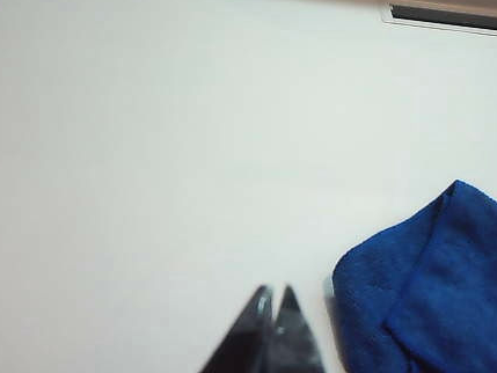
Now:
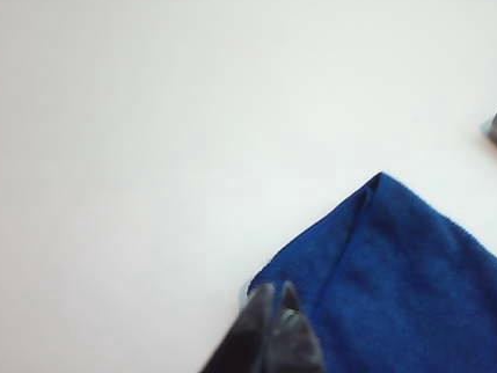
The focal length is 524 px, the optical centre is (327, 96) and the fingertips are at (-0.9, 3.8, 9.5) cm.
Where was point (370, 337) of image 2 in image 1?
[460, 321]
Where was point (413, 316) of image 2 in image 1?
out of view
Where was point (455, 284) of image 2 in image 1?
out of view
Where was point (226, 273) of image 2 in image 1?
[308, 268]
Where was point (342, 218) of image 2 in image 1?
[419, 224]
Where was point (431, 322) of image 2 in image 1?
out of view
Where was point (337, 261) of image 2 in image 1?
[419, 258]
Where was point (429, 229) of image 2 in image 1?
out of view
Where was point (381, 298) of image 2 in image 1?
[467, 289]
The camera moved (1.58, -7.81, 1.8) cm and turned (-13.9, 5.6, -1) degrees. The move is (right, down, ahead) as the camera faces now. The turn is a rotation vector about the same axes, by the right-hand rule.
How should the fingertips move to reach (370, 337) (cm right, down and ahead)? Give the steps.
Same point in image 1: (460, 321)
Lens distortion: small
Without the rotation = (460, 321) rotated by (13.9, -5.6, 1) degrees = (397, 181)
Disparity in y = 181 − 337 = -156 px
Pixels from centre = 181 − 96 = 85 px
Depth = (focal length × move down − pixels from centre × move ahead) / disparity = (524 × (-7.81) − 85 × 1.8) / (-156) = (-4092.44 − 153) / (-156) = -4245.44 / (-156) = 27.2 cm
Right of the camera = (x − centre x) × depth / focal length = (370 − 327) × 27.2 / 524 = 2.2 cm
Down from the camera = (y − centre y) × depth / focal length = (337 − 96) × 27.2 / 524 = 12.5 cm
From the fingertips = (right, down, depth) − fingertips = (2.2, 12.5, 27.2) − (-0.9, 3.8, 9.5) = (3.1, 8.7, 17.7) cm
If I closed now, would that point be between the fingertips? no
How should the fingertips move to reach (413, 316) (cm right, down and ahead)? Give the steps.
Same point in image 1: out of view, so can't triangulate
Depth by eye ≈ 28.7 cm
Right of the camera = (x − centre x) × depth / focal length = (413 − 327) × 28.7 / 524 = 4.7 cm
Down from the camera = (y − centre y) × depth / focal length = (316 − 96) × 28.7 / 524 = 12.0 cm
From the fingertips = (right, down, depth) − fingertips = (4.7, 12.0, 28.7) − (-0.9, 3.8, 9.5) = (5.6, 8.2, 19.2) cm
If I closed now, would that point be between the fingertips? no
